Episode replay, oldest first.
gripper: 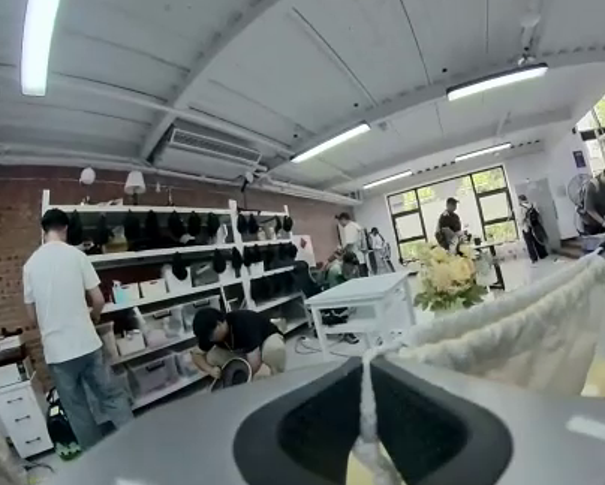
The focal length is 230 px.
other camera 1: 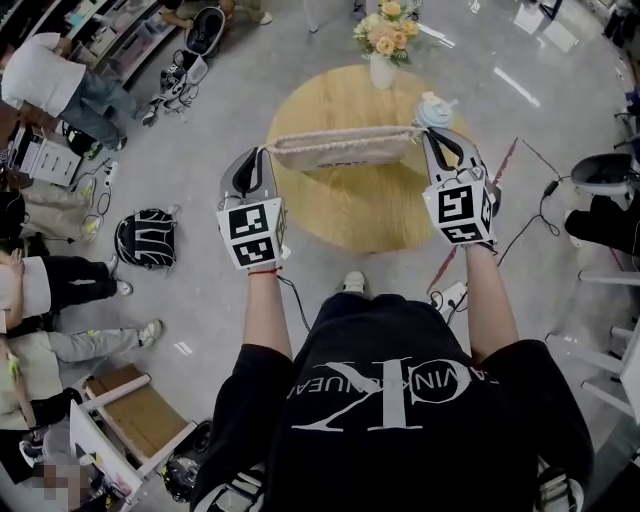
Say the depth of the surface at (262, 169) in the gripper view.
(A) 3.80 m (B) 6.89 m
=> (A)
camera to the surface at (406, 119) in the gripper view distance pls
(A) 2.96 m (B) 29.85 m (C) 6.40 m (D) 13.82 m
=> (A)
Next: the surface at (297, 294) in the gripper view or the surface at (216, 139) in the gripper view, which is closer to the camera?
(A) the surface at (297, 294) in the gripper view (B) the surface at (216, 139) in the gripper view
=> (B)
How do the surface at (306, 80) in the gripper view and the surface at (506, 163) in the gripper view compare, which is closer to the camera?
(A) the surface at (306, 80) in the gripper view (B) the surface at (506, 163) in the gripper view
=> (A)
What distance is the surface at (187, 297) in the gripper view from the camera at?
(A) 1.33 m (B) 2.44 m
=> (B)
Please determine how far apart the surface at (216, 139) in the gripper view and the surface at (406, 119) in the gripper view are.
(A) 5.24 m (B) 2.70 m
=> (B)
